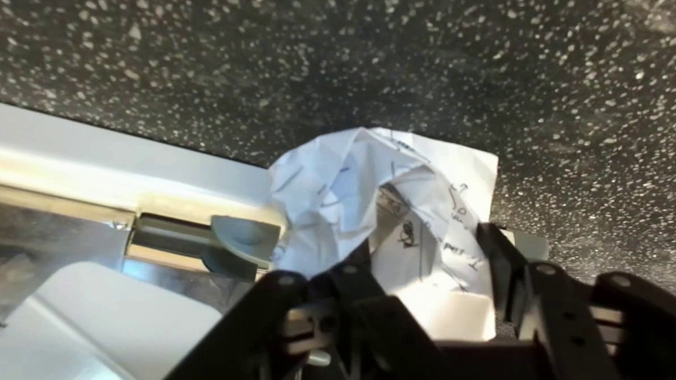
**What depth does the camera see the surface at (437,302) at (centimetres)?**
14.9

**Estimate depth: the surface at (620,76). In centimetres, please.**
13.1

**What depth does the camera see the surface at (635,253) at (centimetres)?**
25.0

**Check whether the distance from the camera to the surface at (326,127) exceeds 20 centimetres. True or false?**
False.

